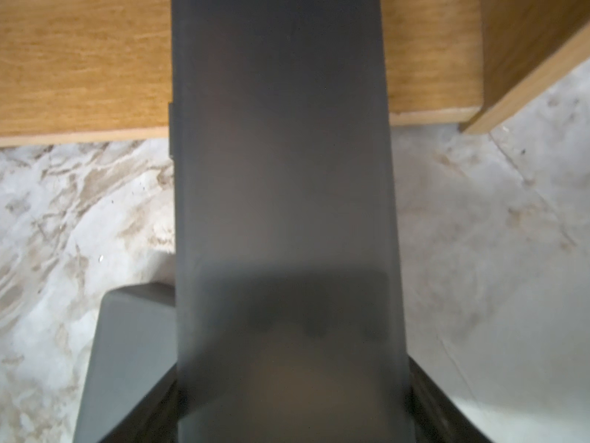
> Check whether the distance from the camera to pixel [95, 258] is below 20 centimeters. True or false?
true
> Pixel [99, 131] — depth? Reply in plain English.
Pixel [99, 131] is at a depth of 13.3 centimeters.
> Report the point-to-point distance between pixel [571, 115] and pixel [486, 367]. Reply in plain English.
The actual distance between pixel [571, 115] and pixel [486, 367] is close to 11.5 centimeters.
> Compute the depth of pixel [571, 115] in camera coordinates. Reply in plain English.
Seen from the camera, pixel [571, 115] lies at a depth of 11.3 centimeters.
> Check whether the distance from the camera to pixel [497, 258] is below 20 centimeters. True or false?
true
